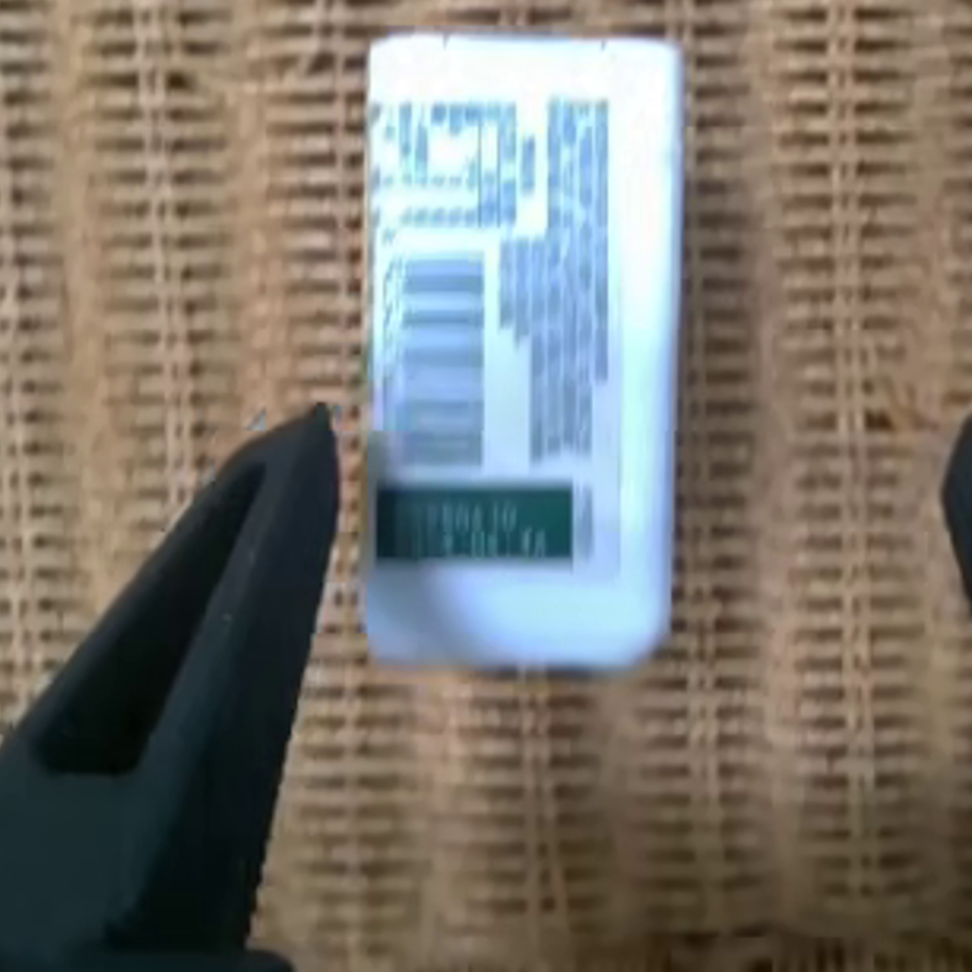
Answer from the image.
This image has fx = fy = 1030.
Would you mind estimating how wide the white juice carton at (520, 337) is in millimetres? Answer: 39
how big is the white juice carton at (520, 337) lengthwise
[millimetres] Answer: 81
